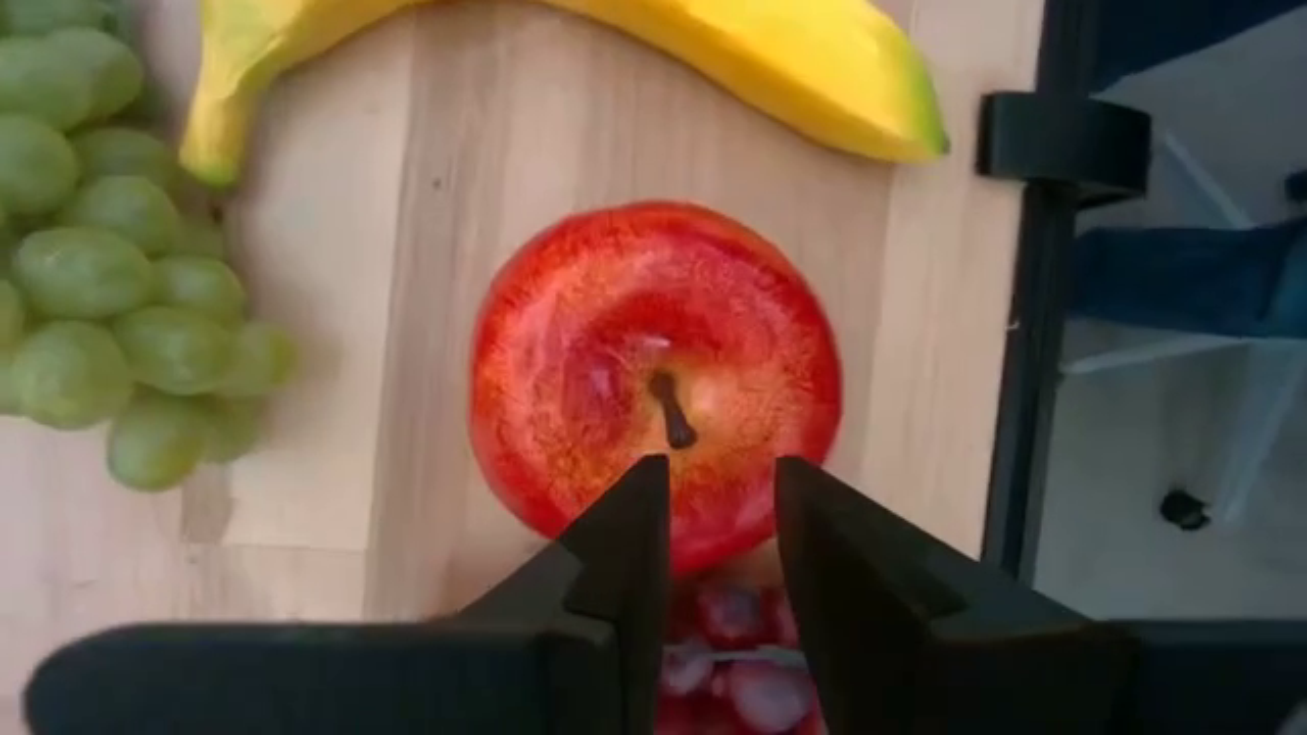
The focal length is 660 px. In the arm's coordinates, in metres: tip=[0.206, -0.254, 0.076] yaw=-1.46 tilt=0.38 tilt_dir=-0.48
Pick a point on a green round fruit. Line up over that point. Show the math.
Green round fruit: at (84, 274)
Going straight down, the gripper lands at: (689, 468)
Offset right in the image ≈ -0.113 m
Offset up in the image ≈ 0.038 m
Image right, in the arm's axes = (cos(yaw), sin(yaw)) = (cos(-1.46), sin(-1.46)) = (0.111, -0.994)
Image up, in the arm's axes = (-sin(yaw), cos(yaw)) = (0.994, 0.111)
Move = offset right × image right + offset up × image up = -0.113 × (0.111, -0.994) + 0.038 × (0.994, 0.111) = (0.025, 0.117) m
New position = tip + move = (0.206, -0.254) + (0.025, 0.117) = (0.231, -0.137) m
Distance to move = √(0.025² + 0.117²) = 0.120 m
Lined up already (within 0.02 m)? 0.120 ≥ 0.02, so no
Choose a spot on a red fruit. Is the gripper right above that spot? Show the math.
Red fruit: at (728, 605)
Going straight down, the gripper lands at: (689, 468)
Offset right in the image ≈ 0.018 m
Offset up in the image ≈ -0.040 m
Image right, in the arm's axes = (cos(yaw), sin(yaw)) = (cos(-1.46), sin(-1.46)) = (0.111, -0.994)
Image up, in the arm's axes = (-sin(yaw), cos(yaw)) = (0.994, 0.111)
Move = offset right × image right + offset up × image up = 0.018 × (0.111, -0.994) + (-0.040) × (0.994, 0.111) = (-0.038, -0.022) m
New position = tip + move = (0.206, -0.254) + (-0.038, -0.022) = (0.168, -0.276) m
Distance to move = √((-0.038)² + (-0.022)²) = 0.044 m
Lined up (within 0.02 m)? 0.044 ≥ 0.02, so no
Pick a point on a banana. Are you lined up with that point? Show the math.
Banana: at (813, 58)
Going straight down, the gripper lands at: (689, 468)
Offset right in the image ≈ 0.040 m
Offset up in the image ≈ 0.095 m
Image right, in the arm's axes = (cos(yaw), sin(yaw)) = (cos(-1.46), sin(-1.46)) = (0.111, -0.994)
Image up, in the arm's axes = (-sin(yaw), cos(yaw)) = (0.994, 0.111)
Move = offset right × image right + offset up × image up = 0.040 × (0.111, -0.994) + 0.095 × (0.994, 0.111) = (0.099, -0.029) m
New position = tip + move = (0.206, -0.254) + (0.099, -0.029) = (0.305, -0.283) m
Distance to move = √(0.099² + (-0.029)²) = 0.103 m
Lined up (within 0.02 m)? 0.103 ≥ 0.02, so no
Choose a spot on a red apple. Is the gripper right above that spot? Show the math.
Red apple: at (656, 339)
Going straight down, the gripper lands at: (689, 468)
Offset right in the image ≈ -0.006 m
Offset up in the image ≈ 0.025 m
Image right, in the arm's axes = (cos(yaw), sin(yaw)) = (cos(-1.46), sin(-1.46)) = (0.111, -0.994)
Image up, in the arm's axes = (-sin(yaw), cos(yaw)) = (0.994, 0.111)
Move = offset right × image right + offset up × image up = -0.006 × (0.111, -0.994) + 0.025 × (0.994, 0.111) = (0.024, 0.009) m
New position = tip + move = (0.206, -0.254) + (0.024, 0.009) = (0.230, -0.245) m
Distance to move = √(0.024² + 0.009²) = 0.026 m
Lined up (within 0.02 m)? 0.026 ≥ 0.02, so no
